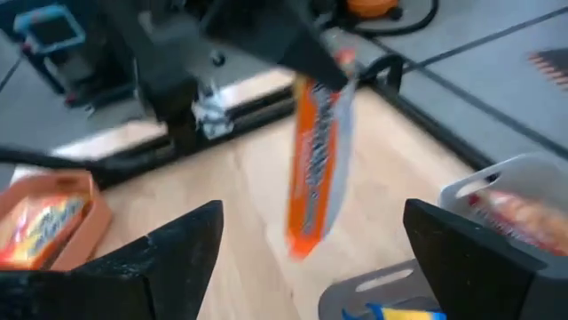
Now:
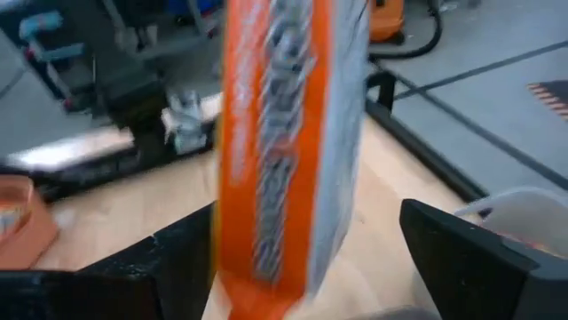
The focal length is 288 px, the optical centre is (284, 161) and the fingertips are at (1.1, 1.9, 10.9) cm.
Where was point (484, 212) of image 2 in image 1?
[491, 177]
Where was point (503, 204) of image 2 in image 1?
[510, 168]
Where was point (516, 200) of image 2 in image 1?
[521, 164]
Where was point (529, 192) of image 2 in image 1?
[531, 158]
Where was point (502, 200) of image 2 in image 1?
[509, 165]
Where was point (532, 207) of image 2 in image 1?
[535, 171]
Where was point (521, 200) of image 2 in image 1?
[526, 164]
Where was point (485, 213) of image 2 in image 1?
[493, 178]
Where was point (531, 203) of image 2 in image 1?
[534, 167]
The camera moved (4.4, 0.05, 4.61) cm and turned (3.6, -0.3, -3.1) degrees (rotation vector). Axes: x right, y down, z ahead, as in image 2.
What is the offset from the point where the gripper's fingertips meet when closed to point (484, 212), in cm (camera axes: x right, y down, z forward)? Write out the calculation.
Same point in image 1: (491, 177)
Lens distortion: small, but the point shifts too little to triangulate reliably
Depth by eye ≈ 26.6 cm
Right of the camera = (x - centre x) * depth / focal length = (484 - 284) * 26.6 / 288 = 18.5 cm
Down from the camera = (y - centre y) * depth / focal length = (212 - 161) * 26.6 / 288 = 4.7 cm
From the fingertips = (right, down, depth) - fingertips = (18.5, 4.7, 26.6) - (1.1, 1.9, 10.9) = (17.4, 2.8, 15.7) cm
Between the fingers? no
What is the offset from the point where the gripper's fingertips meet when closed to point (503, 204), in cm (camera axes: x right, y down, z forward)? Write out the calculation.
Same point in image 1: (510, 168)
Lens distortion: small
Corrected for the turn = (510, 168) rotated by (-3.6, 0.3, 3.1) degrees = (512, 199)
Disparity in x = 512 - 503 = 9 px, too small to triangulate
Depth by eye ≈ 26.3 cm
Right of the camera ≈ 20.2 cm
Down from the camera ≈ 4.0 cm
From the fingertips = (right, down, depth) - fingertips = (20.2, 4.0, 26.3) - (1.1, 1.9, 10.9) = (19.1, 2.1, 15.4) cm
Between the fingers? no
